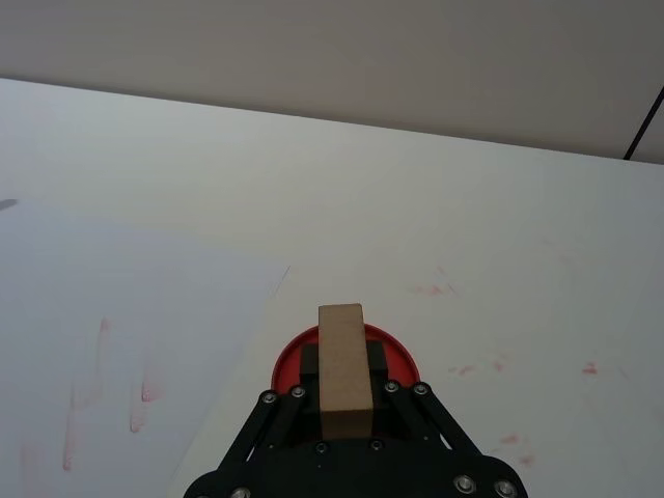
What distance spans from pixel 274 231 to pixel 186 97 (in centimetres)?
22.2

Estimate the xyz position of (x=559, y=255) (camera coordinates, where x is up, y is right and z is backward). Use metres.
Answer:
(-0.004, 0.141, -0.248)

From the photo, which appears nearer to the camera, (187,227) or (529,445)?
(529,445)

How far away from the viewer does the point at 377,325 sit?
8.23 inches

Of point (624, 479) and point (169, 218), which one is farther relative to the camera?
point (169, 218)

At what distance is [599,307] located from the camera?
0.218m

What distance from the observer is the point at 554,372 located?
0.188 meters

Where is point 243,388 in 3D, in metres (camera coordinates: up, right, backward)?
(-0.062, -0.038, -0.181)

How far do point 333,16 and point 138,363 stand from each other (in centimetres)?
28.2

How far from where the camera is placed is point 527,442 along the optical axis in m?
0.164

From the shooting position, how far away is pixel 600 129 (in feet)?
1.057

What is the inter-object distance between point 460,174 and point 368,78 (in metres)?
0.114

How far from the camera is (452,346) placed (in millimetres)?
199

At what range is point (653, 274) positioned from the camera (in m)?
0.237

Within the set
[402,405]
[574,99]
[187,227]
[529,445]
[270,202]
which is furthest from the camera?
[574,99]

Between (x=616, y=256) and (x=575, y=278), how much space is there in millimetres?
39

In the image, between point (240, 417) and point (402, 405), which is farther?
point (240, 417)

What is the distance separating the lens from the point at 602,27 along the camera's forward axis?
276mm

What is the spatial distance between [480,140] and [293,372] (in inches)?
10.36

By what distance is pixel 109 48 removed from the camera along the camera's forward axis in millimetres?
384

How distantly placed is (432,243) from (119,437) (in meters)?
0.193

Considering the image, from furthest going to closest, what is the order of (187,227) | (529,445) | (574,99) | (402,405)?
1. (574,99)
2. (187,227)
3. (529,445)
4. (402,405)

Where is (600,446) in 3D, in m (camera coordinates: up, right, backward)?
(-0.079, 0.109, -0.163)
